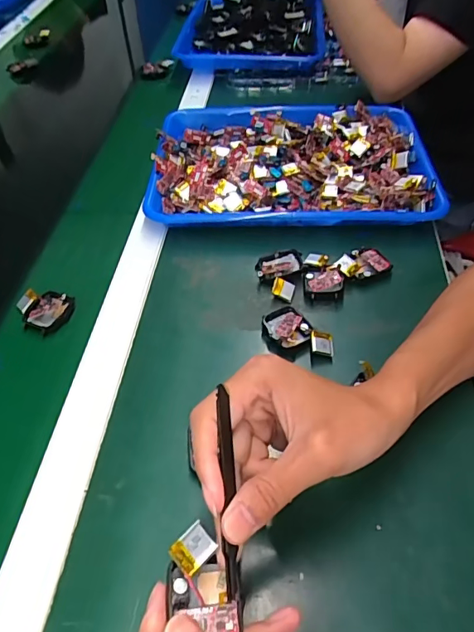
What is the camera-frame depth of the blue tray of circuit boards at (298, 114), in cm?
59.8
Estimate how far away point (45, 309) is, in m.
0.459
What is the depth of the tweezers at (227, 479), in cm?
25.1
